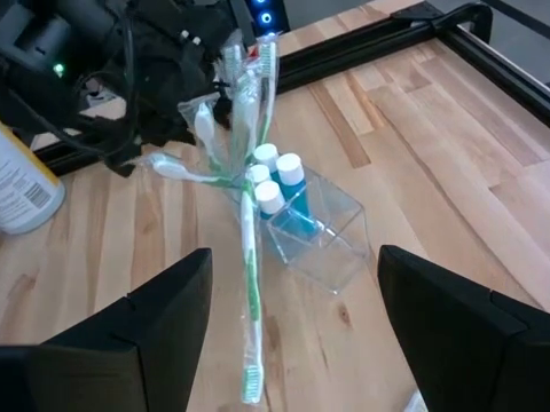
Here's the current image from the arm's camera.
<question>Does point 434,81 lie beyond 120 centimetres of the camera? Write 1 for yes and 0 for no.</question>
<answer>0</answer>
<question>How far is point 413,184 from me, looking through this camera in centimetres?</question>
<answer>40.2 centimetres</answer>
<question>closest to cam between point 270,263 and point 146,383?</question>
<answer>point 146,383</answer>
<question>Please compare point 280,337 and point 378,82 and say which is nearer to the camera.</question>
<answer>point 280,337</answer>
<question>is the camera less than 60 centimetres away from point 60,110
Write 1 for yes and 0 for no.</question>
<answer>1</answer>
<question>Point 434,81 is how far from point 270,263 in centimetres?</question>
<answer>33.4 centimetres</answer>
